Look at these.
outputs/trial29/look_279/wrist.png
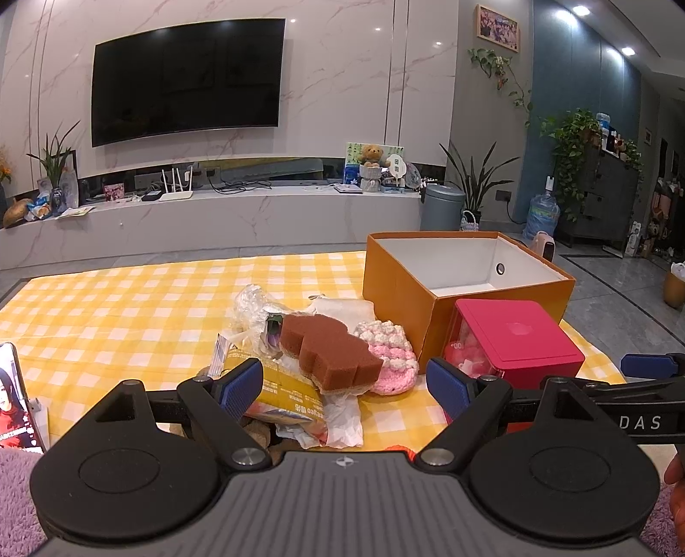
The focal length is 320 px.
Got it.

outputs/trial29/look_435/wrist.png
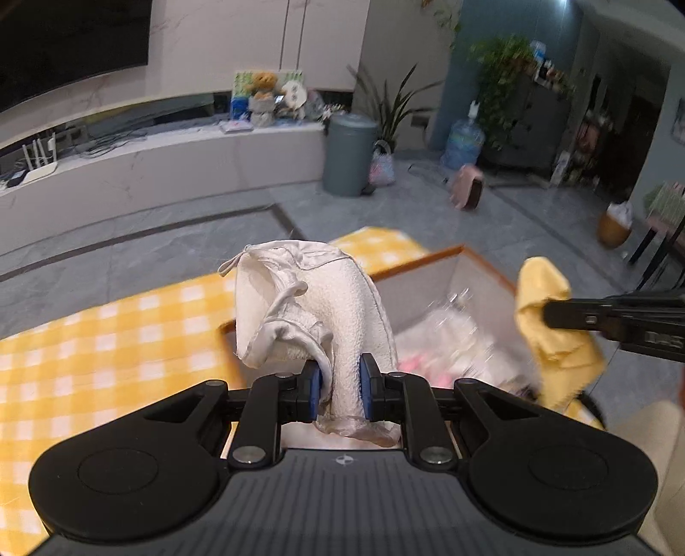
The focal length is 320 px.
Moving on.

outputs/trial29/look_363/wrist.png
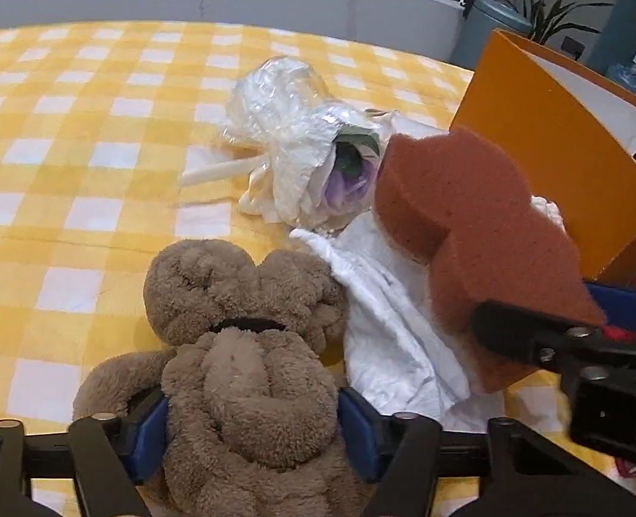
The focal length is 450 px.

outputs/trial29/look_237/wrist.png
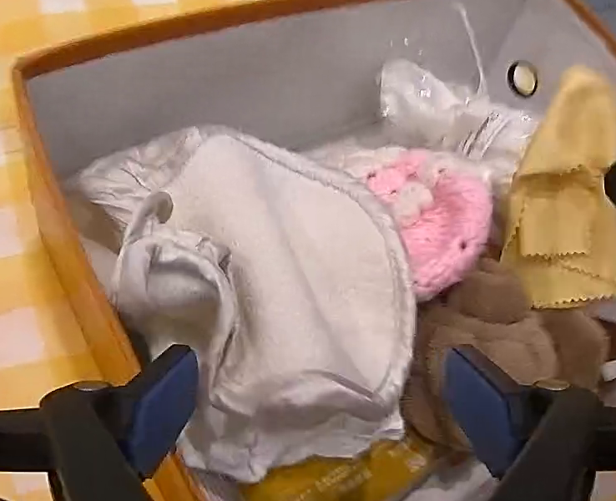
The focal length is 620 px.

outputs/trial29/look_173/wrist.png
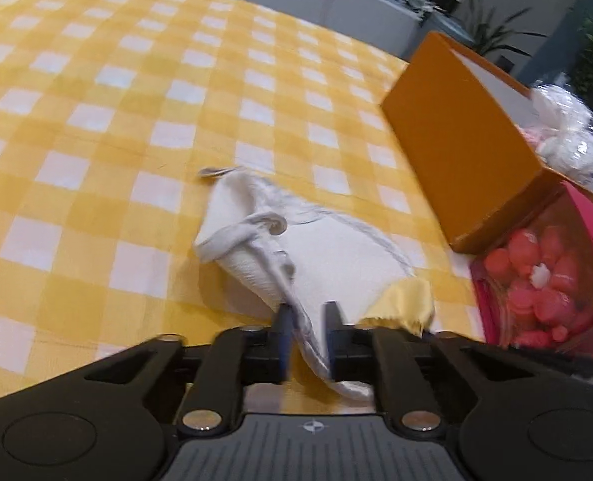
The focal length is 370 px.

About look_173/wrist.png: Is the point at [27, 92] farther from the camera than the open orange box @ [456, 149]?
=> no
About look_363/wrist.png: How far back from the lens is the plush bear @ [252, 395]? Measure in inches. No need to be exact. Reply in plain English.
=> Its depth is about 5 inches.
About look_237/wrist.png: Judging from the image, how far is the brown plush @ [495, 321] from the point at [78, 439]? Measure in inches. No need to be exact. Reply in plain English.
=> Roughly 7 inches.
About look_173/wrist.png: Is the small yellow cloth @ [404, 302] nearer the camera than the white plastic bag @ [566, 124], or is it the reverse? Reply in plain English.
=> Pretty sure it's the small yellow cloth.
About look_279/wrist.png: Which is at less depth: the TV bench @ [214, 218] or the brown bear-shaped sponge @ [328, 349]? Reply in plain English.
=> The brown bear-shaped sponge is nearer the lens.
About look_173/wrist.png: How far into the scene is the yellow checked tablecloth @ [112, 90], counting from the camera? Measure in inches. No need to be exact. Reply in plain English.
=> Its depth is about 10 inches.
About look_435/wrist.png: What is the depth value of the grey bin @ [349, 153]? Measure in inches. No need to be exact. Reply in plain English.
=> About 58 inches from the camera.
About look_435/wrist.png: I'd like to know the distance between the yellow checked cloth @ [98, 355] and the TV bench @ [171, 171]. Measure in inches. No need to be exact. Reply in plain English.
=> 50 inches
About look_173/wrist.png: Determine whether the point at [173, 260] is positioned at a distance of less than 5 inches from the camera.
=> no
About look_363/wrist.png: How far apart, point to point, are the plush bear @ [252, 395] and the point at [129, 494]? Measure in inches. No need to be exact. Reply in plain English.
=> Somewhere around 2 inches.
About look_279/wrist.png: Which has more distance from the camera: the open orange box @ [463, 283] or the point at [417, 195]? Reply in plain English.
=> The point at [417, 195], by depth.
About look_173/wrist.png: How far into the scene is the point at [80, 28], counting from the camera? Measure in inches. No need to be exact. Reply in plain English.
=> Its depth is about 11 inches.
